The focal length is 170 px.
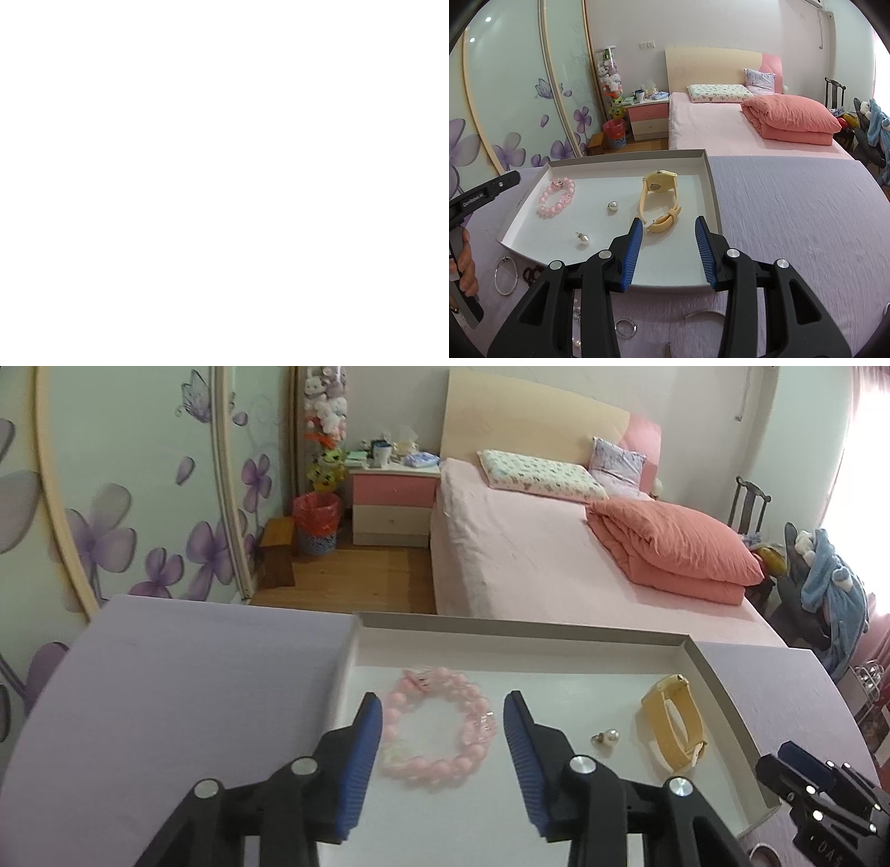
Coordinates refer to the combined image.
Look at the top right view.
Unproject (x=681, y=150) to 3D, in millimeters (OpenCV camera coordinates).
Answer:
(21, -47, 274)

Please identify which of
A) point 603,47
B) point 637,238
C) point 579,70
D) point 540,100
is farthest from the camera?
point 603,47

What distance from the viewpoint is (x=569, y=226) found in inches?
8.29

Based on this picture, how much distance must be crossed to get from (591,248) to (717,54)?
6.902ft

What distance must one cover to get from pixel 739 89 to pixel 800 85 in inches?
47.63

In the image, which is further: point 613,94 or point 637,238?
point 613,94

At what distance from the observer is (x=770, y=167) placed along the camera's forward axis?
0.272 m

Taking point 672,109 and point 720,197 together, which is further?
point 672,109

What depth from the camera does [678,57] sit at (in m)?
1.555

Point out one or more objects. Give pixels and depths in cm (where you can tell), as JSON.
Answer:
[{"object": "tray", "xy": [712, 176]}, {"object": "yellow watch", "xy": [660, 199], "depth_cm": 23.6}, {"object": "pearl earring", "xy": [583, 239], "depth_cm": 19.3}, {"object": "thin silver bangle", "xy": [506, 276]}, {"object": "pink bracelet", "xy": [557, 197]}, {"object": "small silver ring", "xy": [625, 327]}]

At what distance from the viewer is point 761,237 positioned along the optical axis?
17.4cm

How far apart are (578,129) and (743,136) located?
1.456 m

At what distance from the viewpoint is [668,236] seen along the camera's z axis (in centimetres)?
19.1

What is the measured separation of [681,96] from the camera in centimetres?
166.5

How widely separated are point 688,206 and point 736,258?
15.4 centimetres

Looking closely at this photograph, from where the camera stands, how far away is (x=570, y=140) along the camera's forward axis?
4.421 ft

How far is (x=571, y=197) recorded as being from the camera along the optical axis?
0.830ft

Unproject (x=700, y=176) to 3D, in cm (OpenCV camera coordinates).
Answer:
(4.8, -0.4, 26.5)
